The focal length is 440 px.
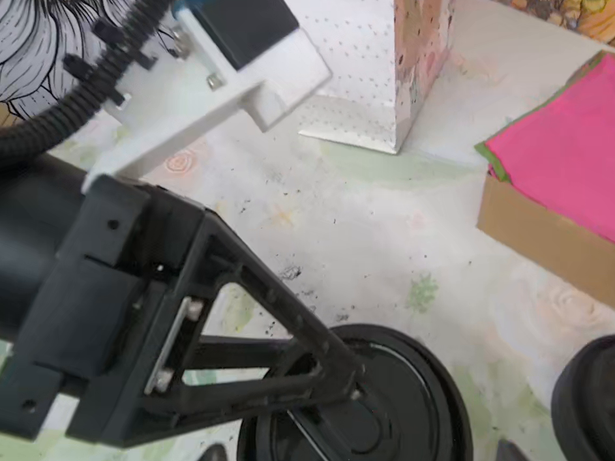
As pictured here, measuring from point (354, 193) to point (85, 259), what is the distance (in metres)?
0.30

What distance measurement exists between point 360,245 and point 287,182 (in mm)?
99

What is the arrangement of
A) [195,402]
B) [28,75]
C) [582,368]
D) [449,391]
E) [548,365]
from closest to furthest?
[195,402] → [449,391] → [582,368] → [548,365] → [28,75]

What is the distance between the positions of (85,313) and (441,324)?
24.8 centimetres

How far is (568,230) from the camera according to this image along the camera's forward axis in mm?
281

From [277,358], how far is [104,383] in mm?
84

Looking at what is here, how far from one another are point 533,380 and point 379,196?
18.6 centimetres

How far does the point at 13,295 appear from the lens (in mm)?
134

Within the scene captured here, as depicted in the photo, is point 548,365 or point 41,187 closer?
point 41,187

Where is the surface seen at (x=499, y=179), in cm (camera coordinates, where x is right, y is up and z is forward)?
(14.3, 3.5, 30.7)

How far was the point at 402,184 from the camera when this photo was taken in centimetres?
39.4

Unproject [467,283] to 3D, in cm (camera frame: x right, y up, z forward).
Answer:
(12.4, -3.8, 32.5)

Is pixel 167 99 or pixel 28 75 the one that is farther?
pixel 28 75

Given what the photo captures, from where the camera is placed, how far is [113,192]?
11.8 cm

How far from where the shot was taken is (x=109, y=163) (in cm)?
14.0

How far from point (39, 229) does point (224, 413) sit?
0.245 ft

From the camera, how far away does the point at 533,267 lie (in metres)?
0.32

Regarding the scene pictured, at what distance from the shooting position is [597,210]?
291 mm

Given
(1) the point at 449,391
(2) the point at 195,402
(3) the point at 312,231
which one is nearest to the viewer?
(2) the point at 195,402

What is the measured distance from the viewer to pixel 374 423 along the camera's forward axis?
16.0 centimetres

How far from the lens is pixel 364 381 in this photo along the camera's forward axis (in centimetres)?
16.8

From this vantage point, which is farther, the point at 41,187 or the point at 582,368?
the point at 582,368

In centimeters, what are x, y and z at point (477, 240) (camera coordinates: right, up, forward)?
(14.1, -0.8, 34.5)
